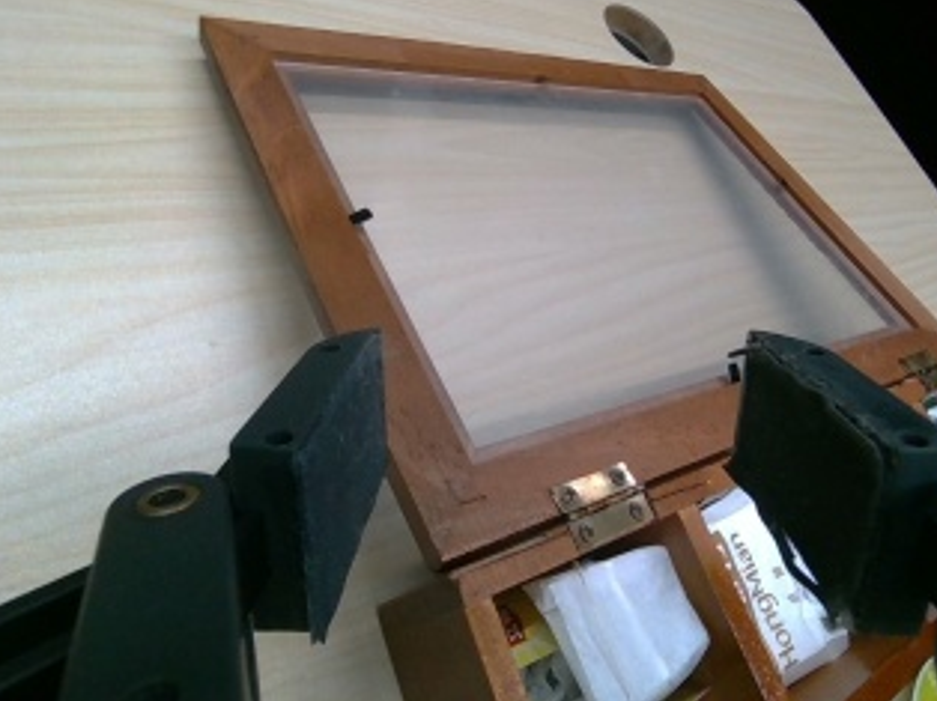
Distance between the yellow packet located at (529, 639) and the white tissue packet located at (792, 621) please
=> 0.08m
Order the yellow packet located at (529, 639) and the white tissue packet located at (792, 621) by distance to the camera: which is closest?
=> the yellow packet
